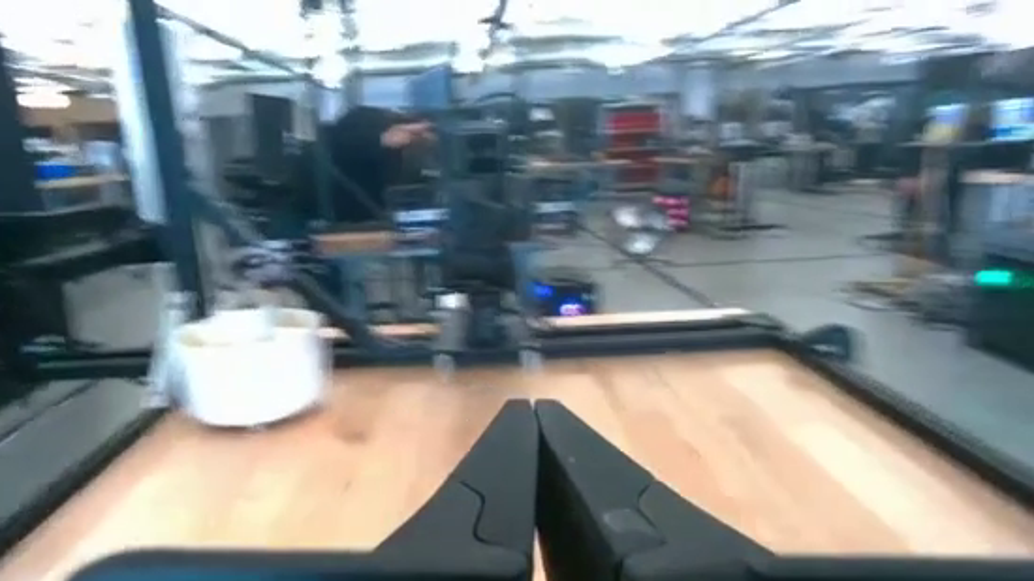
the cream round holder_width	154 mm.
the cream round holder depth value	571 mm.
